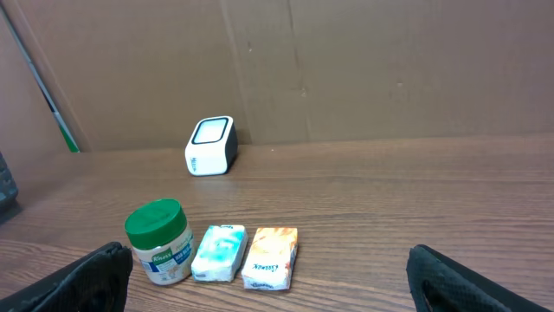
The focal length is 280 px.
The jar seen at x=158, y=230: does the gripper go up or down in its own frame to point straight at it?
Down.

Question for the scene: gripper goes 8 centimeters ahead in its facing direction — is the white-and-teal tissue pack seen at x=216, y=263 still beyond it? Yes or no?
Yes.

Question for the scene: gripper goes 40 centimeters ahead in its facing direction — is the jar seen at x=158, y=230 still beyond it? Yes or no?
No.

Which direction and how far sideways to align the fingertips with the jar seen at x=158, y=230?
128 millimeters to the left.

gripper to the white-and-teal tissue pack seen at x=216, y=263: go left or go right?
Left.

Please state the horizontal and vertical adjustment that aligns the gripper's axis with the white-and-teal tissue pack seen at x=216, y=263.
68 millimeters to the left, then 177 millimeters down.

